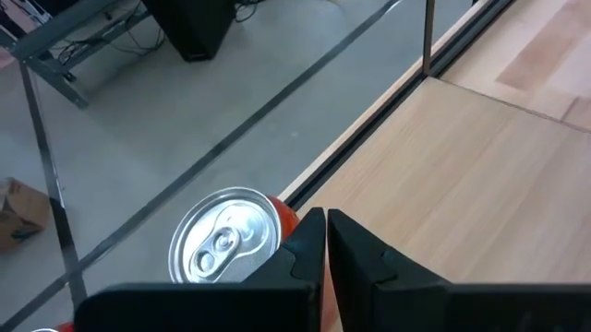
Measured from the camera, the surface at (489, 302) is 3.5 cm away.
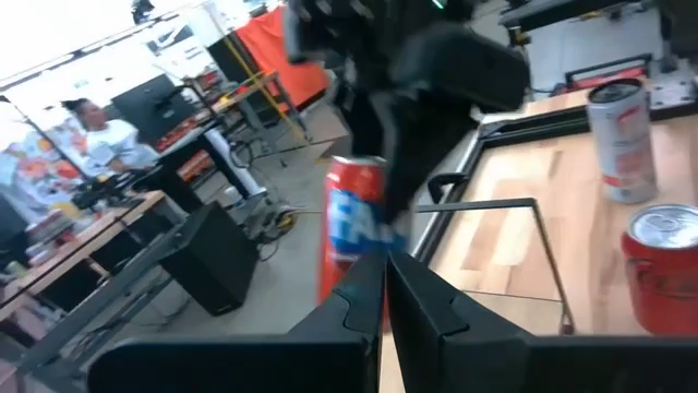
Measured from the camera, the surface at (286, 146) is 500.6 cm away.
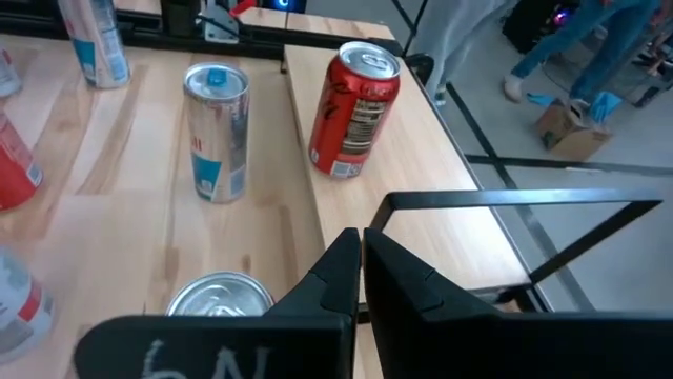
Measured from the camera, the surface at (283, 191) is 39.1 cm away.
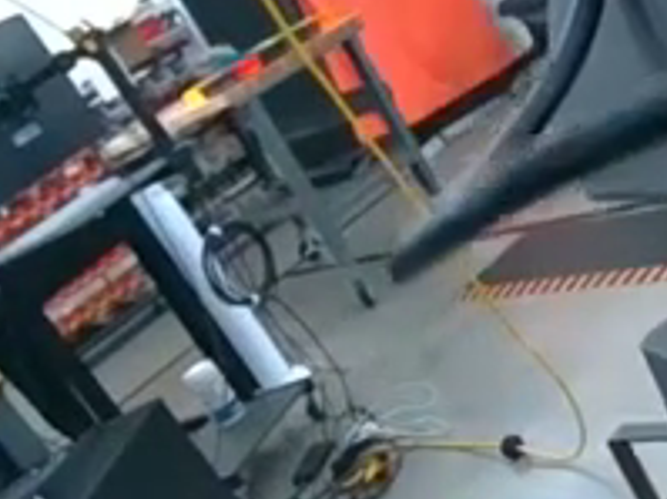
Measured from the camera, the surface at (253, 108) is 467.9 cm away.
